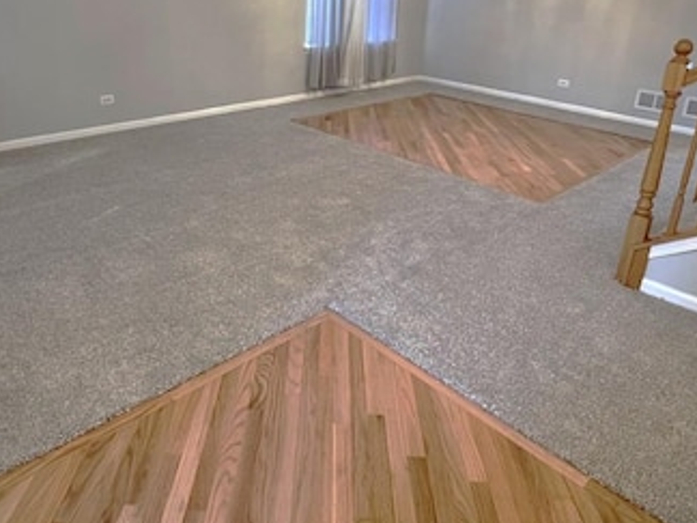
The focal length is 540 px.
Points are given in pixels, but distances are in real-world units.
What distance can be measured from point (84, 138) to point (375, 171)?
7.70ft

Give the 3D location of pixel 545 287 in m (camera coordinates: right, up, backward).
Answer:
(0.89, -0.08, -2.64)

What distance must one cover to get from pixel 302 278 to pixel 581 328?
3.93 ft

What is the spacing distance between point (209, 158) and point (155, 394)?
2355 millimetres

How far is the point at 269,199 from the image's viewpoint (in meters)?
3.31

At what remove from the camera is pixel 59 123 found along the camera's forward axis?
395cm

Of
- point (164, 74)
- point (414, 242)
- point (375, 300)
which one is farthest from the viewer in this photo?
point (164, 74)

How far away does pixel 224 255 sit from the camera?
269 centimetres

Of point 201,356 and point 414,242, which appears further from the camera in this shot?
point 414,242

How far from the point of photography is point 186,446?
1722 millimetres

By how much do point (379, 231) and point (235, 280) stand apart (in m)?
0.90

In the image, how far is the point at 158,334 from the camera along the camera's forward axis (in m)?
2.14

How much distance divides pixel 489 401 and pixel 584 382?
385 millimetres

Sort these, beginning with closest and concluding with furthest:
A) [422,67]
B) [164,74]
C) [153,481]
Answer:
[153,481] < [164,74] < [422,67]

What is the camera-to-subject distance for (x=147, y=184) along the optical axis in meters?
3.38

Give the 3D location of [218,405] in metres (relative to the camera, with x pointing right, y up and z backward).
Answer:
(-0.44, -0.45, -1.87)

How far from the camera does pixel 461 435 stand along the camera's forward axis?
186 centimetres

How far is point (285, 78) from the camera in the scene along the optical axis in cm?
530

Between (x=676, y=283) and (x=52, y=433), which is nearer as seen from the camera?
(x=52, y=433)

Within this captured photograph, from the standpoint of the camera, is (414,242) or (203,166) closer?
(414,242)

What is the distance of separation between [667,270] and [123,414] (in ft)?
7.63

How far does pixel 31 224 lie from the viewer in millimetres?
2803

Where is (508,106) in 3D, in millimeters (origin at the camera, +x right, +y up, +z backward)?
(1702, 1717, -5742)
